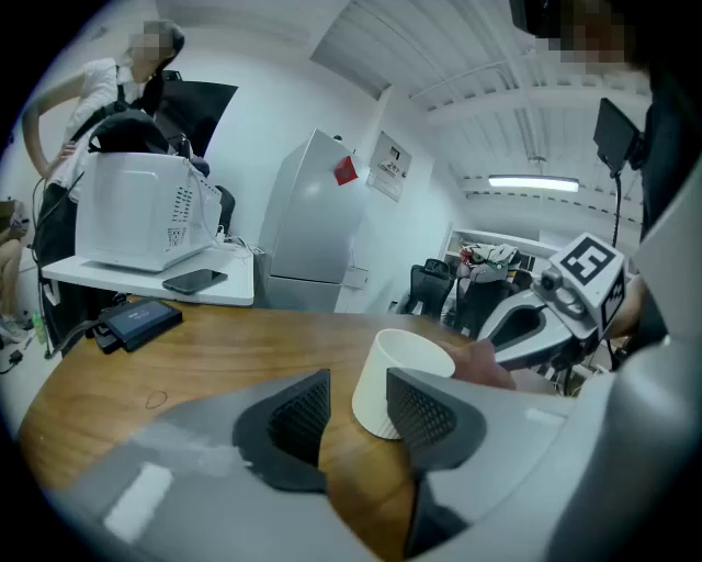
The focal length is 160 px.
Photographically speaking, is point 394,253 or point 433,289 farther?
point 394,253

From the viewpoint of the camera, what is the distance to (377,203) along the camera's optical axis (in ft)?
4.844

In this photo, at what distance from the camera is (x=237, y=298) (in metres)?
0.311

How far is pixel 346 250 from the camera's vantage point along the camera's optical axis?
1.076m

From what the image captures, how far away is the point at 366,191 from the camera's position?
3.350ft

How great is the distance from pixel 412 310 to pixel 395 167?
150.9 centimetres

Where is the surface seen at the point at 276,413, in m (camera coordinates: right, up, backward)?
(-0.033, -0.056, -0.056)

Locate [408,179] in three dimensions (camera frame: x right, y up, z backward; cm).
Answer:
(59.3, 112.6, -159.3)

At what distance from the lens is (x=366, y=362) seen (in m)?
0.161

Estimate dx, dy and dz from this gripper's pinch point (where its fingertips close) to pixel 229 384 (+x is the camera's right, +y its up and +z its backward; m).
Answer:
(-0.152, -0.065, -0.037)

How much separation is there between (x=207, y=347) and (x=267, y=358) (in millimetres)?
89

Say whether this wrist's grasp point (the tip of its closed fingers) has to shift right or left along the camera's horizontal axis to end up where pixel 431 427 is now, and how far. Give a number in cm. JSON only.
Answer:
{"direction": "right", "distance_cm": 2.8}

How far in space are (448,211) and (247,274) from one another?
2.743 m

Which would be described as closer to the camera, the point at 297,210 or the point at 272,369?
the point at 272,369

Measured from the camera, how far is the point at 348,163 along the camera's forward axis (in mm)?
877

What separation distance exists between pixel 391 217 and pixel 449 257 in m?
1.471

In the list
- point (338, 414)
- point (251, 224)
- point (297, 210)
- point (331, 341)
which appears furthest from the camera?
point (251, 224)

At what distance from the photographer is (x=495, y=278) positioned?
76.5 cm

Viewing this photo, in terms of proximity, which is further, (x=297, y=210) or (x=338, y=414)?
(x=297, y=210)

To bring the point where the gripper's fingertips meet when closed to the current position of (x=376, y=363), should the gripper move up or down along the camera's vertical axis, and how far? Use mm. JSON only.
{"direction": "down", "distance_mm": 22}

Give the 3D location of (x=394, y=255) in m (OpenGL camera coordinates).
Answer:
(0.447, 0.305, -1.803)

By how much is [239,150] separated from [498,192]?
145.32 inches

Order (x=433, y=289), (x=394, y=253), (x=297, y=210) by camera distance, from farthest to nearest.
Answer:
(x=394, y=253), (x=433, y=289), (x=297, y=210)

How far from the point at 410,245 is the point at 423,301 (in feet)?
2.302

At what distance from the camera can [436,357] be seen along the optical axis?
0.556 feet

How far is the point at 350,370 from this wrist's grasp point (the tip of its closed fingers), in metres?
0.168

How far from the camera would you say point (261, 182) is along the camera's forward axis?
3.446 ft
